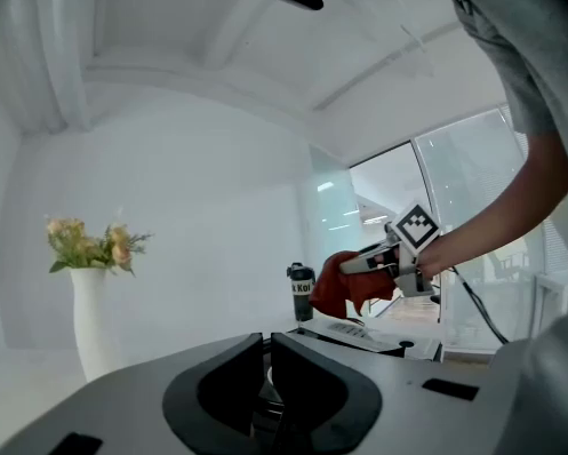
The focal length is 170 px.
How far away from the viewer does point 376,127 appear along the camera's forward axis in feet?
6.309

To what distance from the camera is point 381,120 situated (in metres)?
1.873

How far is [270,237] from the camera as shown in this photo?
130.3cm

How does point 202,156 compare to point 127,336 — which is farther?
point 202,156

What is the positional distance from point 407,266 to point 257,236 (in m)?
1.062

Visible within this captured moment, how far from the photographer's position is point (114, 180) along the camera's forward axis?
2.377ft

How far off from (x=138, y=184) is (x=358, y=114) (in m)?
2.533

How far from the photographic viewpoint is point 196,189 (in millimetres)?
1028

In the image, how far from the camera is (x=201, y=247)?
971 mm

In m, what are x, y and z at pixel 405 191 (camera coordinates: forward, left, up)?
(2.018, -1.549, 0.490)

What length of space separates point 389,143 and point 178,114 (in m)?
2.140

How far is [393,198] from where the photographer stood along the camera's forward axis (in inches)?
93.54

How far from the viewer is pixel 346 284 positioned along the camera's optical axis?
1.059 ft

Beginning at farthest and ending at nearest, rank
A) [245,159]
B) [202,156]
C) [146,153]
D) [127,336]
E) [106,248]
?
[245,159] → [202,156] → [146,153] → [127,336] → [106,248]

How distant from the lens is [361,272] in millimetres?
304

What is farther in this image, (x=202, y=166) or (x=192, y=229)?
(x=202, y=166)

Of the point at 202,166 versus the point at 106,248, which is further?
the point at 202,166

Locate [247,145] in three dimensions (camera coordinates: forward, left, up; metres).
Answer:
(1.359, 0.289, 0.679)

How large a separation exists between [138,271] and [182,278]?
244mm

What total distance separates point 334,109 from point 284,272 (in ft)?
7.979

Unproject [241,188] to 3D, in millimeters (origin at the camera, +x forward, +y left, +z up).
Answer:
(1240, 305, 293)

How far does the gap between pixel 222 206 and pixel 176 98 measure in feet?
3.206

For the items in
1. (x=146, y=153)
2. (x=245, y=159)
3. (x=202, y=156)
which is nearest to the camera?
(x=146, y=153)
